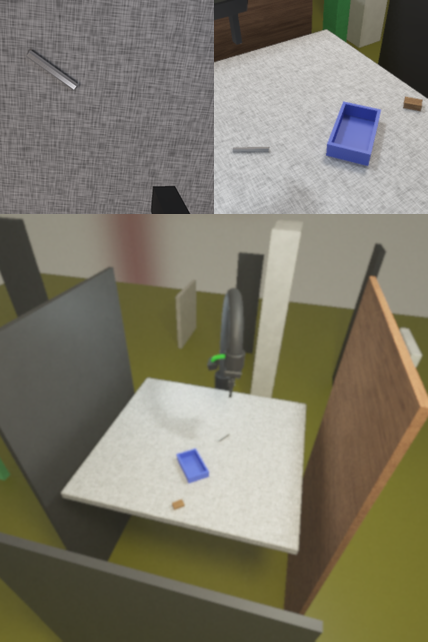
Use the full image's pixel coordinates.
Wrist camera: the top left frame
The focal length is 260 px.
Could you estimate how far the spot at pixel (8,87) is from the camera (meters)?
0.318
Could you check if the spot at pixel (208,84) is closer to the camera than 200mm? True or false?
false
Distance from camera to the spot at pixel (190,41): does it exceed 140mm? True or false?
true
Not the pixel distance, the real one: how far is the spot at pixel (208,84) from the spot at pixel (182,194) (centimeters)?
16.1
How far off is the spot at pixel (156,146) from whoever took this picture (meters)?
0.356
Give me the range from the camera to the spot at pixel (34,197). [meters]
0.370
